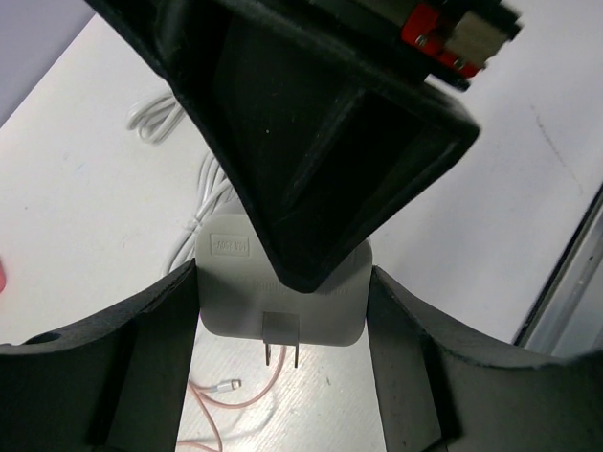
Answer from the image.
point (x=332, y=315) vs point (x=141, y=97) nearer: point (x=332, y=315)
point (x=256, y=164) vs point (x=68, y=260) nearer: point (x=256, y=164)
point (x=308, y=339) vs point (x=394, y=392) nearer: point (x=394, y=392)
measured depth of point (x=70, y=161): 493 millimeters
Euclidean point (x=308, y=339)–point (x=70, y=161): 482 millimeters
